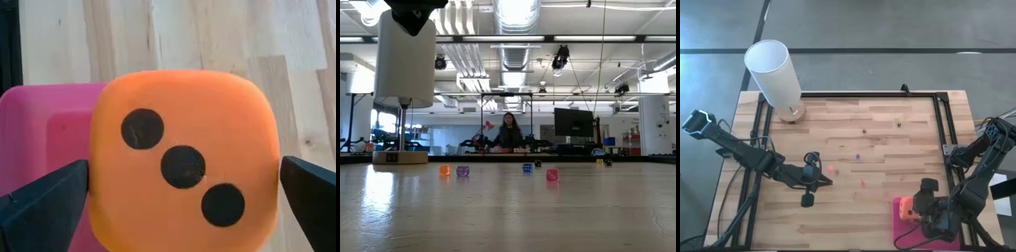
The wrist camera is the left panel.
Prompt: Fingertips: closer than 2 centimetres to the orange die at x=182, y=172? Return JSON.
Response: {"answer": true}

